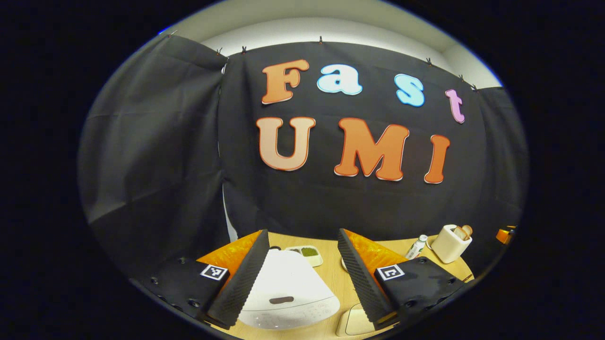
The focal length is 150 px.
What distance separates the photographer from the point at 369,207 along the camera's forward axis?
2.384 feet

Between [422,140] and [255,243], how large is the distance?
2.811 ft

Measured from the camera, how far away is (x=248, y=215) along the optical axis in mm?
936

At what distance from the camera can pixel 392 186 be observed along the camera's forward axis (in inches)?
26.70

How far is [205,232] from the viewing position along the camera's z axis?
2.348ft

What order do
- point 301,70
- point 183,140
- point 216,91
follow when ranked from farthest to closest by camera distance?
1. point 216,91
2. point 301,70
3. point 183,140

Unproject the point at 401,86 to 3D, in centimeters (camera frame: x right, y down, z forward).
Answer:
(53.0, -52.0, 56.2)

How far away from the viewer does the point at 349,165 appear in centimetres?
71.0

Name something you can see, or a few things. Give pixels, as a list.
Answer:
- white rice cooker (283, 293)

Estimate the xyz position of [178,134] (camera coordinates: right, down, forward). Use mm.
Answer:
(-616, -205, 539)

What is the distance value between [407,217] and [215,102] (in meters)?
1.41

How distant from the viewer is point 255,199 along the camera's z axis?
920 millimetres

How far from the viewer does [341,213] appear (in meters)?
0.77

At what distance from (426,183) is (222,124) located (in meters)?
1.26

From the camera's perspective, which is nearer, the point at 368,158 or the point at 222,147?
the point at 368,158

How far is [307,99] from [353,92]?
238mm

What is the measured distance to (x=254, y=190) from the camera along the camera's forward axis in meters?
0.91

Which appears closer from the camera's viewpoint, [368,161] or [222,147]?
[368,161]
